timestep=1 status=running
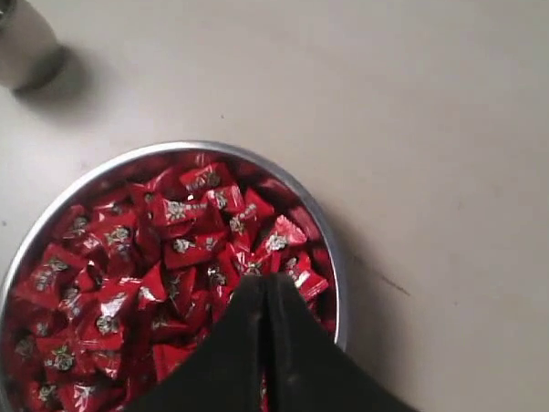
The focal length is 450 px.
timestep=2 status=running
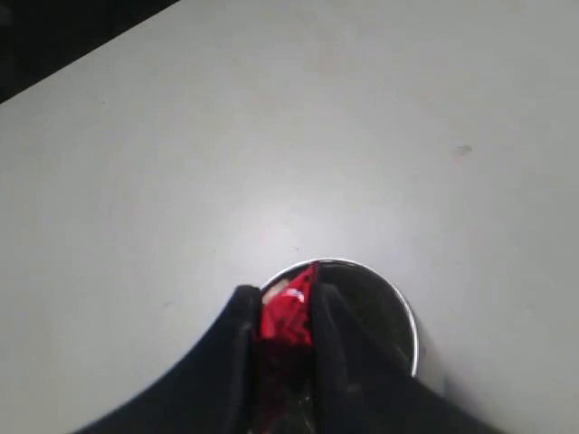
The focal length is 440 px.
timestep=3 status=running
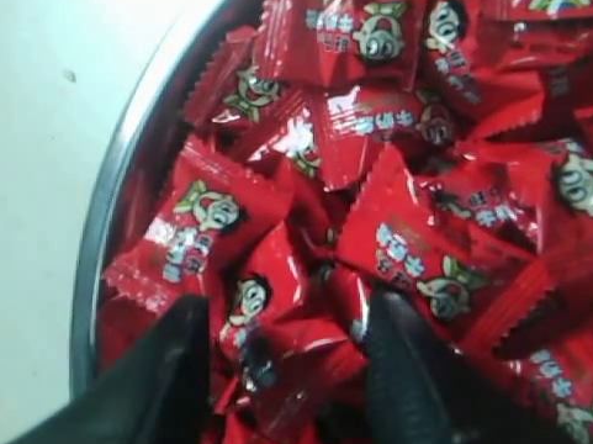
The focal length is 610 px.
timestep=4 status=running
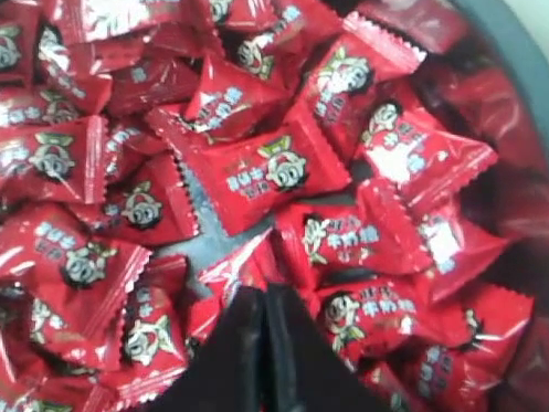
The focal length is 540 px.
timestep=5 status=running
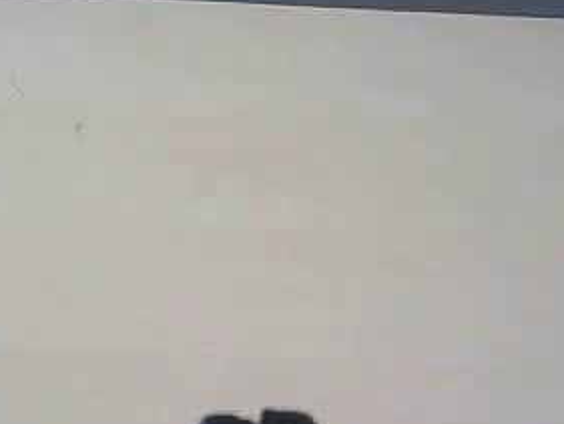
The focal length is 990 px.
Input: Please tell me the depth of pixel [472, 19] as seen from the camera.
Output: 67.7 centimetres
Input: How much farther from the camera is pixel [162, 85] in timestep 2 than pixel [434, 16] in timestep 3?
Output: 31.9 centimetres
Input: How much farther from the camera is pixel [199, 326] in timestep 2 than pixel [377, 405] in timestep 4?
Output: 19.1 centimetres
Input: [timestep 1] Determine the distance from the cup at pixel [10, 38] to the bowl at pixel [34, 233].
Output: 16.7 centimetres
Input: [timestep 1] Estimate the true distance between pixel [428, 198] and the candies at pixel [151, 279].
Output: 19.4 centimetres
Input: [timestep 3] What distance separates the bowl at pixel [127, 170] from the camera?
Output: 15.3 centimetres
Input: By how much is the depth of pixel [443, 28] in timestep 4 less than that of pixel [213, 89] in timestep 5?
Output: 42.5 centimetres
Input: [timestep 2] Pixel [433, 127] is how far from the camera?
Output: 29.7 centimetres
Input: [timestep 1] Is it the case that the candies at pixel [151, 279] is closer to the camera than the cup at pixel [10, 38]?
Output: yes
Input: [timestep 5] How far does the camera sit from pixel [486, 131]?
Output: 54.9 centimetres
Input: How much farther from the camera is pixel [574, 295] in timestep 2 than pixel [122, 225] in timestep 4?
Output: 3.8 centimetres
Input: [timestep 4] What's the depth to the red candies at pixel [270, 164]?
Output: 15.7 centimetres
